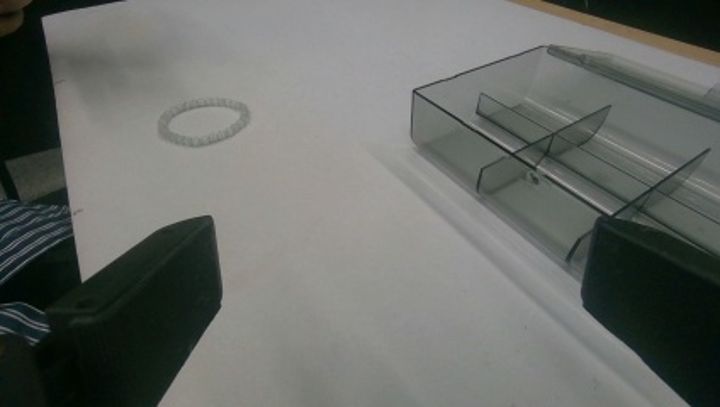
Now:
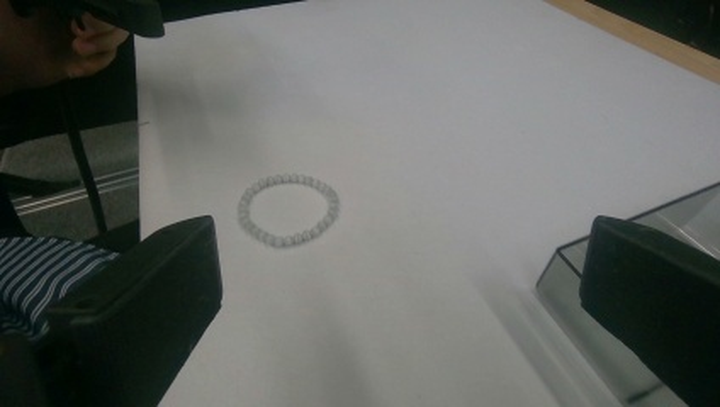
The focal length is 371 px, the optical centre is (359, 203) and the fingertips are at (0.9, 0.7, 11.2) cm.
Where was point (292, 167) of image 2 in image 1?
[206, 93]
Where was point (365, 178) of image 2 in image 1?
[273, 96]
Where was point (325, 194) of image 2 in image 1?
[237, 110]
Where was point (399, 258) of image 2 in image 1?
[304, 141]
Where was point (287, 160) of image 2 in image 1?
[202, 91]
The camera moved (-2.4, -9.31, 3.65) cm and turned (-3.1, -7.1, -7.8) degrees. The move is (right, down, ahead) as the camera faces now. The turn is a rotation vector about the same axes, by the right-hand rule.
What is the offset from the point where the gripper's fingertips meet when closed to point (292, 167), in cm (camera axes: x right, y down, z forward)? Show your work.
In image 1: (206, 93)
Lens distortion: small
Corrected for the turn = (206, 93) rotated by (3.1, 7.1, 7.8) degrees = (272, 59)
Shift in y = 59 - 167 = -108 px
Pixels from centre = 59 - 203 = -144 px
Depth = (focal length × move down - pixels from centre × move ahead) / shift = (371 × (-9.31) - (-144) × 3.65) / (-108) = (-3454.01 - (-525.6)) / (-108) = -2928.41 / (-108) = 27.1 cm
Right of the camera = (x - centre x) × depth / focal length = (292 - 359) × 27.1 / 371 = -4.9 cm
Down from the camera = (y - centre y) × depth / focal length = (167 - 203) × 27.1 / 371 = -2.6 cm
From the fingertips = (right, down, depth) - fingertips = (-4.9, -2.6, 27.1) - (0.9, 0.7, 11.2) = (-5.8, -3.3, 15.9) cm
Would the fingertips close on that exact spot? no
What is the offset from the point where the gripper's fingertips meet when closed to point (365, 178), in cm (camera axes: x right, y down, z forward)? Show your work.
In image 1: (273, 96)
Lens distortion: small
Corrected for the turn = (273, 96) rotated by (3.1, 7.1, 7.8) degrees = (336, 68)
Shift in y = 68 - 178 = -110 px
Pixels from centre = 68 - 203 = -135 px
Depth = (focal length × move down - pixels from centre × move ahead) / shift = (371 × (-9.31) - (-135) × 3.65) / (-110) = (-3454.01 - (-492.75)) / (-110) = -2961.26 / (-110) = 26.9 cm
Right of the camera = (x - centre x) × depth / focal length = (365 - 359) × 26.9 / 371 = 0.4 cm
Down from the camera = (y - centre y) × depth / focal length = (178 - 203) × 26.9 / 371 = -1.8 cm
From the fingertips = (right, down, depth) - fingertips = (0.4, -1.8, 26.9) - (0.9, 0.7, 11.2) = (-0.5, -2.5, 15.7) cm
Would the fingertips close on that exact spot? no
